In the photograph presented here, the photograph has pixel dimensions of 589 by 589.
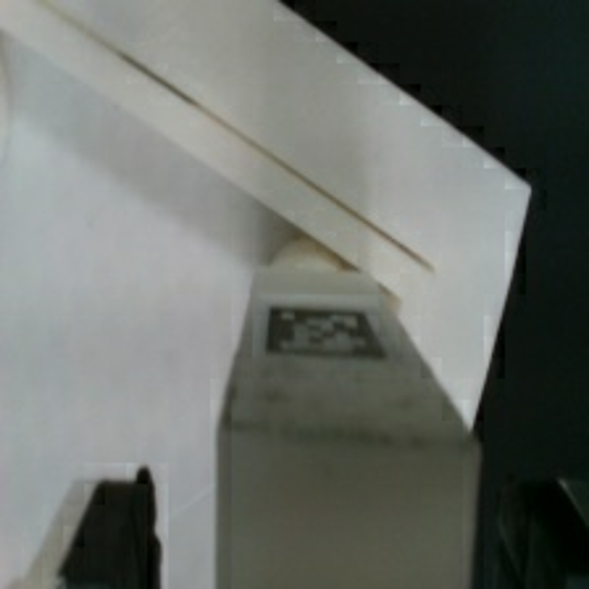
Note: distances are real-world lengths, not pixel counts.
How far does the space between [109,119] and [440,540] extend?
116 millimetres

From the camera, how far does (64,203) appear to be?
12.9cm

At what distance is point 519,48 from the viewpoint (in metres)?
0.13

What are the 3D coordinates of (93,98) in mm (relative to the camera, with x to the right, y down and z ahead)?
(-62, -33, 126)

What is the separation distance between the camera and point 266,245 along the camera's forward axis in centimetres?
13.2

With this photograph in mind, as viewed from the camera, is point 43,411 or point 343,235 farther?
point 43,411

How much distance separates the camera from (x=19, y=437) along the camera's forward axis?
136 mm

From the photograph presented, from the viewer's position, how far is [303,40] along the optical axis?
10.3cm

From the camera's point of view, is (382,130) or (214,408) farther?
(214,408)

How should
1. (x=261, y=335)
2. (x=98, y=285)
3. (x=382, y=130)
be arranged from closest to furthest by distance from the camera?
(x=261, y=335) → (x=382, y=130) → (x=98, y=285)

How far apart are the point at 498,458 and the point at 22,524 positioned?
0.537ft

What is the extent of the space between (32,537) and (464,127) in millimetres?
162

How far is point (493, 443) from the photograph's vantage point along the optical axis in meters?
0.15

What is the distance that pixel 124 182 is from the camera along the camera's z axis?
0.423 ft

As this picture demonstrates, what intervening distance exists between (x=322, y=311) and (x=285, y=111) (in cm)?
3.4

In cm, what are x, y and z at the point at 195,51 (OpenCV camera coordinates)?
(-2.5, -3.3, 10.2)

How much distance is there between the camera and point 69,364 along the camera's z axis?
134 millimetres

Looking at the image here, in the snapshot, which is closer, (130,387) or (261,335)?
(261,335)

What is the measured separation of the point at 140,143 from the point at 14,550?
0.294 ft

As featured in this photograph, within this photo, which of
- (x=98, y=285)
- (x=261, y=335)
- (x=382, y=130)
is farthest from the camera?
(x=98, y=285)

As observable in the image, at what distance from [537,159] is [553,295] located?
1.06 inches

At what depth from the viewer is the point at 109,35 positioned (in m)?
0.10

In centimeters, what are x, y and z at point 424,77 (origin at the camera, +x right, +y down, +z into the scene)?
(4.0, -3.8, 13.2)
